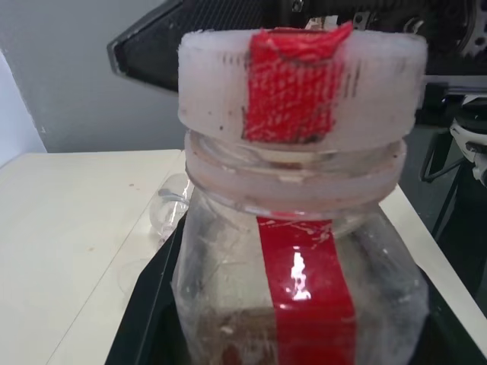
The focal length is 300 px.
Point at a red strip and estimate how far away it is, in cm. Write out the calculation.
Position in the image: (294, 79)
Endpoints: (249, 78), (338, 85)
Size in pixels = sqrt((338 - 249)^2 + (85 - 78)^2) = 89 px
Physical size ≈ 1.7 cm
Distance = focal length * physical size / size in pixels = 300 * 1.7 / 89 = 5.7 cm
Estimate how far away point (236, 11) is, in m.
0.09
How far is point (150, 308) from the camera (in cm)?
6.0
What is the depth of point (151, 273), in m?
0.07
